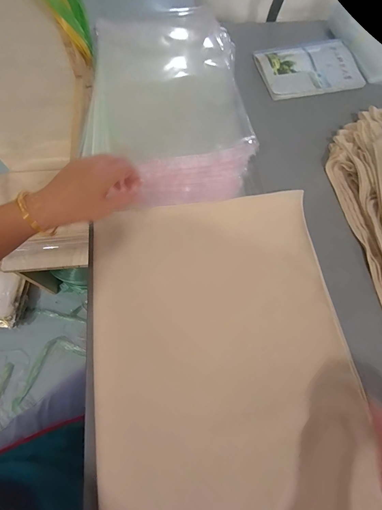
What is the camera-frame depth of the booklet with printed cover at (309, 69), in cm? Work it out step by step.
Edges: (261, 77), (355, 62)
Physical size across the line of sight ≈ 20.7 cm
Size in pixels = √((355 - 261)² + (77 - 62)²) = 95 px
Focal length ≈ 260 px
Distance from the camera = focal length · physical size / size in pixels = 260 · 20.7 / 95 = 56.7 cm
